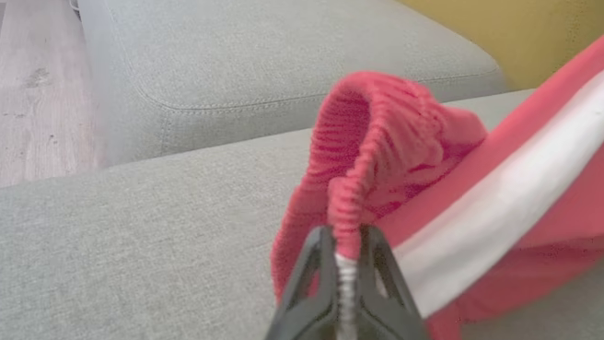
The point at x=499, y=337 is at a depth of 202mm.
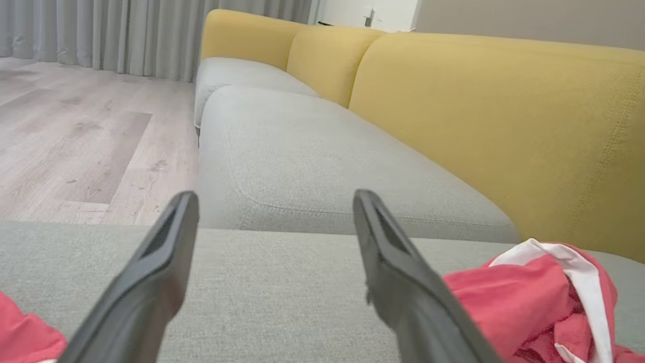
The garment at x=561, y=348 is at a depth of 280mm.
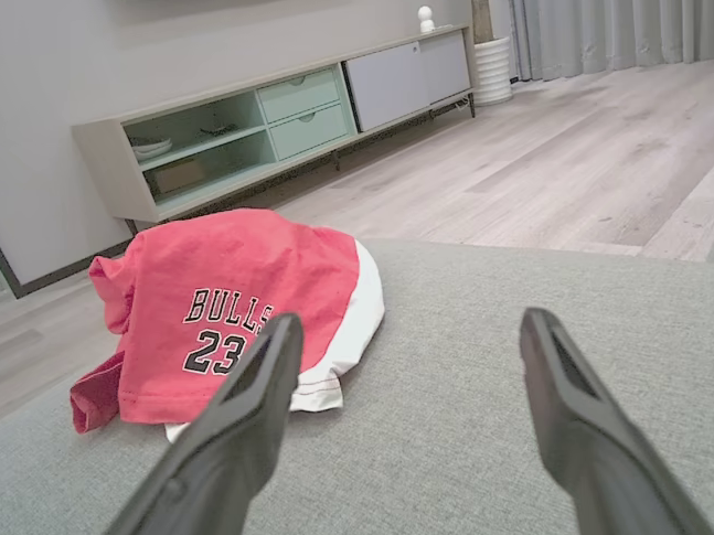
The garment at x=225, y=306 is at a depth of 390mm.
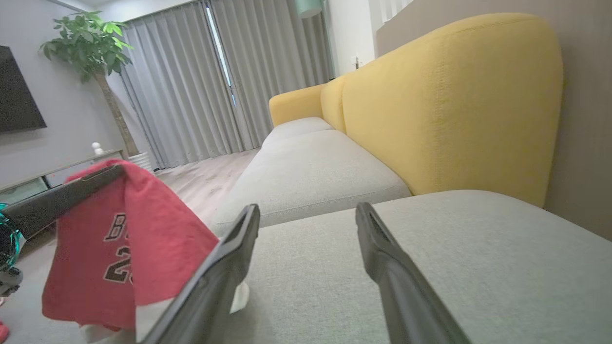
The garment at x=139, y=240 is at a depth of 197mm.
